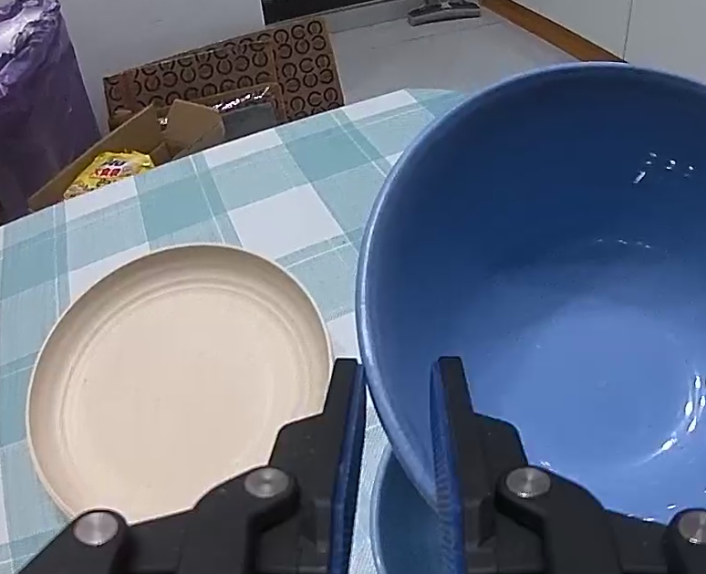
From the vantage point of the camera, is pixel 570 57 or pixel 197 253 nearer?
pixel 197 253

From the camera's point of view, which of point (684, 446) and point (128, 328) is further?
point (128, 328)

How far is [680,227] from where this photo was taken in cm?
18.5

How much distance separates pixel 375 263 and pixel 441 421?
0.051 m

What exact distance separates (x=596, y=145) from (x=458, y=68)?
1521 millimetres

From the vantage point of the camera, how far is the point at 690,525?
0.215 ft

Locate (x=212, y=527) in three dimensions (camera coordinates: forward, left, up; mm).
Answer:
(72, 20, -34)

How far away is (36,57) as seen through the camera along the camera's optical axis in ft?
2.212

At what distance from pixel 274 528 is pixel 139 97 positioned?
1.113 metres

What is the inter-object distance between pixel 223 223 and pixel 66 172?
20.13 inches

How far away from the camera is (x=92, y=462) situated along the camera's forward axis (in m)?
0.300

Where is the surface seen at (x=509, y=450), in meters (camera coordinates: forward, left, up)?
(0.092, -0.026, -0.029)

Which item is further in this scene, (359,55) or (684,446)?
(359,55)

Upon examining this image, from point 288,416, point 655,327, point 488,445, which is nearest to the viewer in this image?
point 488,445

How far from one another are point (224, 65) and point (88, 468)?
37.60 inches

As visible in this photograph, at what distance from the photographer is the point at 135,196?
1.639 feet

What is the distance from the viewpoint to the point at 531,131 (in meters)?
0.174

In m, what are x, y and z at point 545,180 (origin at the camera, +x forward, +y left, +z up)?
(0.185, -0.067, 0.037)

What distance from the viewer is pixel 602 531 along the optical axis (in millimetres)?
68

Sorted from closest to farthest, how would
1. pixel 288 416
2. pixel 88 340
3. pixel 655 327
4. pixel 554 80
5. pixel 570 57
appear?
pixel 554 80 < pixel 655 327 < pixel 288 416 < pixel 88 340 < pixel 570 57

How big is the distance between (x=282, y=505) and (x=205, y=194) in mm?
443

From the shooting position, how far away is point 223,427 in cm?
31.3

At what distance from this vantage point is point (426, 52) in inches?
64.93
